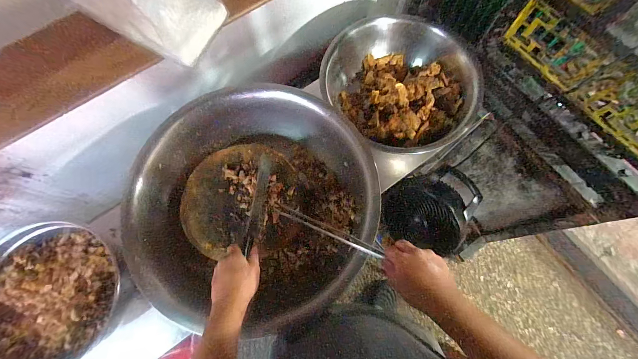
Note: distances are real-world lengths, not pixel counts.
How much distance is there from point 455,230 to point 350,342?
433mm

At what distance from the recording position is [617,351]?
1286 mm

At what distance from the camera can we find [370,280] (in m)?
0.56

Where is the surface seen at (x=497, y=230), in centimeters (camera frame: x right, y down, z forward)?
(71.8, 20.6, 115.8)

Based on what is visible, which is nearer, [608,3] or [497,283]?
[608,3]

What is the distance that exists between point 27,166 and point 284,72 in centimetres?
72.2

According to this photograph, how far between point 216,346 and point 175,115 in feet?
1.65

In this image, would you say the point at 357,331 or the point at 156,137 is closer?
the point at 357,331

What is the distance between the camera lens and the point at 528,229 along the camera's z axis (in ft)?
3.38

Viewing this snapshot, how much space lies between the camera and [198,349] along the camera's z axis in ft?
1.53

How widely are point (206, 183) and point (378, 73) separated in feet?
1.95

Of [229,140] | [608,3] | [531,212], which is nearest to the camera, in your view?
[608,3]

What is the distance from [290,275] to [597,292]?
152.4cm

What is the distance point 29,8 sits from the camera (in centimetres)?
47.8

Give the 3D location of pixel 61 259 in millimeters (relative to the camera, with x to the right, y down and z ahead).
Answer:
(-558, 173, 625)

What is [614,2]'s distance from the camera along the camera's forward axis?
505mm

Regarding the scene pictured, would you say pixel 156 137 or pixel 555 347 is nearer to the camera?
pixel 156 137

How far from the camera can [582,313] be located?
4.409 feet

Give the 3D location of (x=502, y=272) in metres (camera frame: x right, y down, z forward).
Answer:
(0.904, 0.459, 1.420)

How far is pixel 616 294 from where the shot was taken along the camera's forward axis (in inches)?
51.09

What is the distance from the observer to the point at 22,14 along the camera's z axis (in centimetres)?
47.8

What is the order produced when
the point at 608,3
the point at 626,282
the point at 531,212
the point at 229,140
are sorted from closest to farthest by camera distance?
the point at 608,3
the point at 229,140
the point at 531,212
the point at 626,282

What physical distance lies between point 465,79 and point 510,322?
1.21 meters
